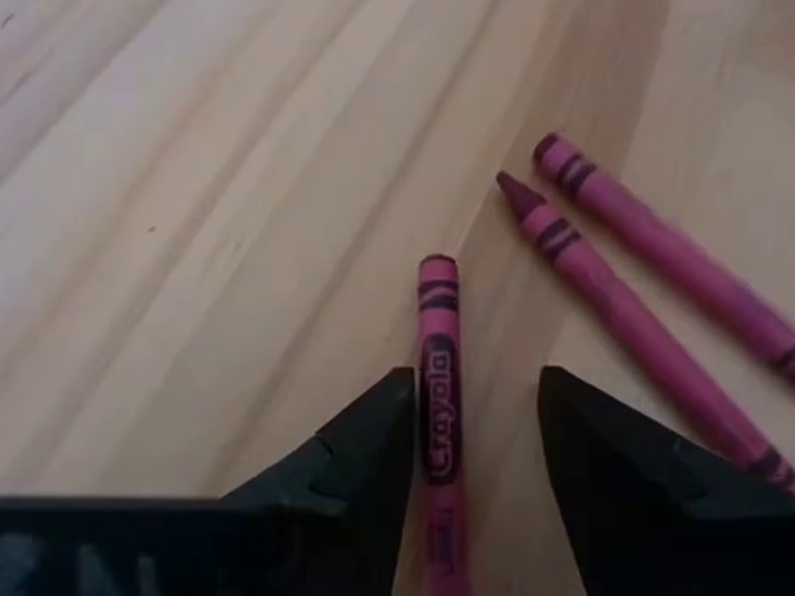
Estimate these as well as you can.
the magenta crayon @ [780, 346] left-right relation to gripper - right
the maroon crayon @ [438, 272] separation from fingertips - 1.1 in
